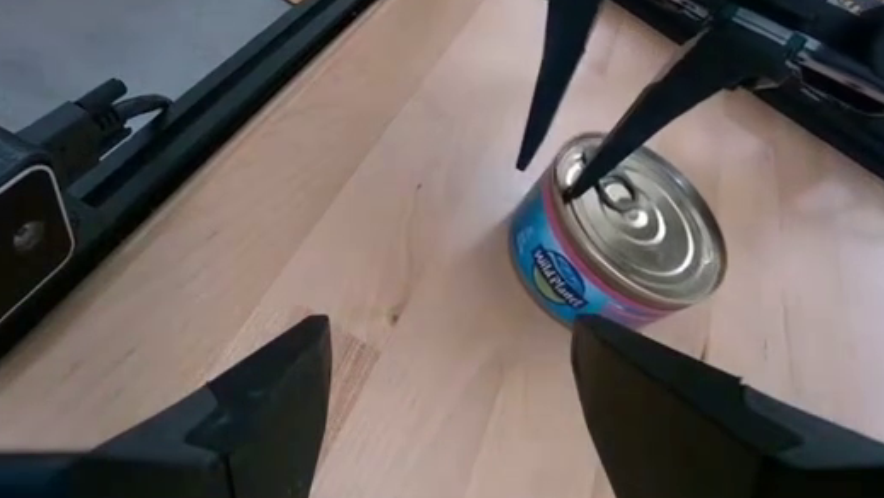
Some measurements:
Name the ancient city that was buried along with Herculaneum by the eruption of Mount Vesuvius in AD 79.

Pompeii

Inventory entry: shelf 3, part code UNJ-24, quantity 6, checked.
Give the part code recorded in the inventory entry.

UNJ-24

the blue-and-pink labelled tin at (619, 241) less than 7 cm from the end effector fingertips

no

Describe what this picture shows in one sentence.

A Wild Planet tin with a ring-pull lid sits on a light wooden surface, with dark pointed gripper fingers at its lid and another pair of black jaws in the foreground.

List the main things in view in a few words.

tin can, gripper jaws, wooden tabletop, black device with cable

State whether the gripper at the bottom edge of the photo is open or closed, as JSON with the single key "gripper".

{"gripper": "open"}

